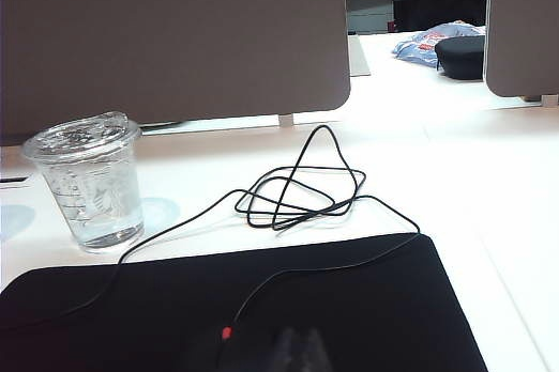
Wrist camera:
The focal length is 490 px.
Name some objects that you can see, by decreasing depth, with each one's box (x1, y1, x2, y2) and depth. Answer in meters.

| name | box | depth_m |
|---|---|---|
| blue plastic bag | [392, 21, 485, 67] | 1.083 |
| black case | [435, 35, 485, 80] | 0.895 |
| black cable | [0, 125, 421, 334] | 0.512 |
| clear plastic cup | [22, 112, 143, 252] | 0.416 |

